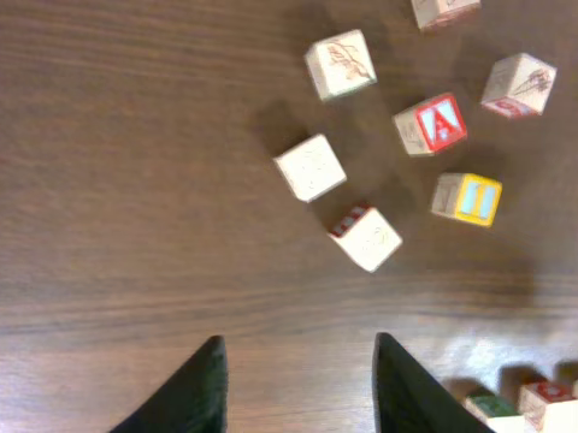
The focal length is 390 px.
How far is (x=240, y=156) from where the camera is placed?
259mm

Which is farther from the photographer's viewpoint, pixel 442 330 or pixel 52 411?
pixel 442 330

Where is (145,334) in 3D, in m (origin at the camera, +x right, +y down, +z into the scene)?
(-0.095, 0.079, 0.261)

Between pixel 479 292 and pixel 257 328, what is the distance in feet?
0.572

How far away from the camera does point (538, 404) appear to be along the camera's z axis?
0.969 ft

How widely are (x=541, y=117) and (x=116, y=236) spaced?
31.9 cm

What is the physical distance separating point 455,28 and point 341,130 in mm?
112

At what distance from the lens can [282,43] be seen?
0.255 m

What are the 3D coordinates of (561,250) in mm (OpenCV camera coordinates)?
(222, 28, 308)

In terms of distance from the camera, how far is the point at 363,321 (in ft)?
0.936

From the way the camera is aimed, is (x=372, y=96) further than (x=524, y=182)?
No

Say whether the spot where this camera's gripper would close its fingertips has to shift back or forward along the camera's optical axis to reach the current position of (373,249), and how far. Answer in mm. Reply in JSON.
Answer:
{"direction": "forward", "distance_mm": 153}

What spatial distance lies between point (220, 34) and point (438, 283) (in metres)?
0.233

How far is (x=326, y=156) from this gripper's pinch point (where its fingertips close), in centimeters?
15.9

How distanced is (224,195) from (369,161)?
0.102m

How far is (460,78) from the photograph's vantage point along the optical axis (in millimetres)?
278

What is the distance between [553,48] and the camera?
28.7 cm

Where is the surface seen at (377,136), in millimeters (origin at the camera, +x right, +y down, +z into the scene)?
(62, -56, 272)

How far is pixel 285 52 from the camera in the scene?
256 mm

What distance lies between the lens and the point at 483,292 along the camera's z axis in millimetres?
299

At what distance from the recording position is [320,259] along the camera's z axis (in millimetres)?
275

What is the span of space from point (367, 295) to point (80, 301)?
0.193 metres

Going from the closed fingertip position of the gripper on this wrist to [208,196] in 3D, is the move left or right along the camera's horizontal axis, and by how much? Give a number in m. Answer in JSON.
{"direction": "left", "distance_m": 0.055}

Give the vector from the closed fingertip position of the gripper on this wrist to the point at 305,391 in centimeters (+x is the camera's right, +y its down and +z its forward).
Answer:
(1.0, 9.4, 18.9)

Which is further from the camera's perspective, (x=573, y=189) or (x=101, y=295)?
(x=573, y=189)
